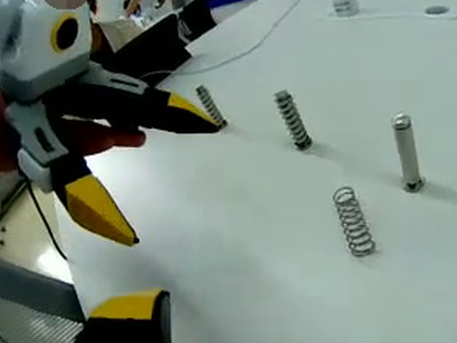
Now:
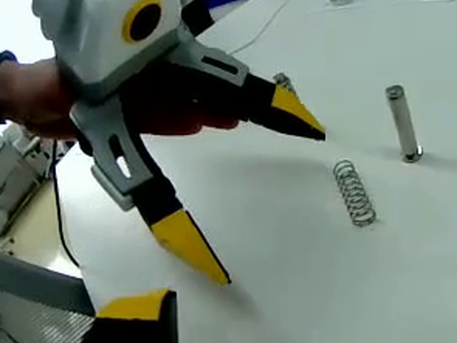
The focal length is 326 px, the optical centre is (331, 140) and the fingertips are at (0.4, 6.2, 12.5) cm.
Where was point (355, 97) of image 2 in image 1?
[359, 117]
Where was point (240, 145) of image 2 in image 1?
[237, 161]
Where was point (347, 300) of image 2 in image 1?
[345, 327]
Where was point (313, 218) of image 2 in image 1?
[313, 243]
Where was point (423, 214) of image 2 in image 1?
[424, 246]
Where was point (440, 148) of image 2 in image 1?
[443, 176]
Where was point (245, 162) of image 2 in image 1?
[241, 180]
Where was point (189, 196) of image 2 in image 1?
[182, 210]
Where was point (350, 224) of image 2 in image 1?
[349, 253]
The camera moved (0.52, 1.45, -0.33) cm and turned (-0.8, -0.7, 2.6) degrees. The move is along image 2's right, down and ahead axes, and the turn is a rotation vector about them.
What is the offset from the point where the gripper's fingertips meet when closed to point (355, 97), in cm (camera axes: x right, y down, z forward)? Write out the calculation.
In image 1: (359, 117)
Lens distortion: too large to triangulate
Depth ≈ 31.8 cm
Right of the camera = (x − centre x) × depth ÷ focal length = (355 − 331) × 31.8 ÷ 326 = 2.3 cm
Down from the camera = (y − centre y) × depth ÷ focal length = (97 − 140) × 31.8 ÷ 326 = -4.2 cm
From the fingertips = (right, down, depth) − fingertips = (2.3, -4.2, 31.8) − (0.4, 6.2, 12.5) = (1.9, -10.4, 19.3) cm
Between the fingers? no
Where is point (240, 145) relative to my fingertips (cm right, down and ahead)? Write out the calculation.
In image 1: (237, 161)
Lens distortion: too large to triangulate
Depth ≈ 32.8 cm
Right of the camera ≈ -9.4 cm
Down from the camera ≈ 0.5 cm
From the fingertips = (right, down, depth) − fingertips = (-9.4, 0.5, 32.8) − (0.4, 6.2, 12.5) = (-9.8, -5.7, 20.3) cm
Between the fingers? no
